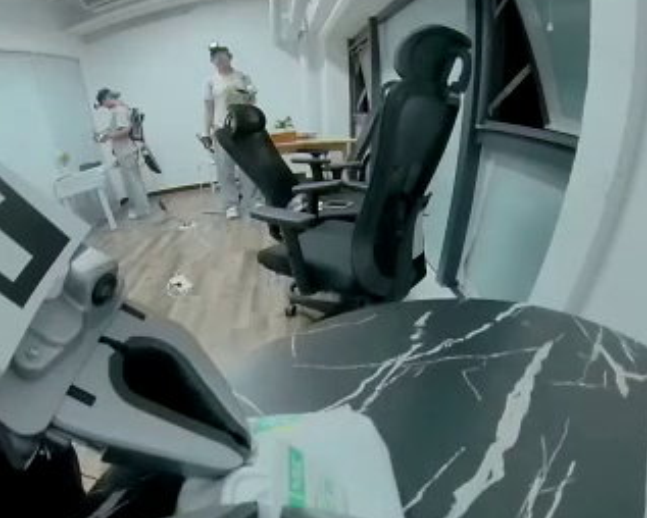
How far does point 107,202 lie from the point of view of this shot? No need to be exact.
3.51 metres
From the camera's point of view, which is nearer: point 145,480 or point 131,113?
Point 145,480
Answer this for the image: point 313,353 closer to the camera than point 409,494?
No
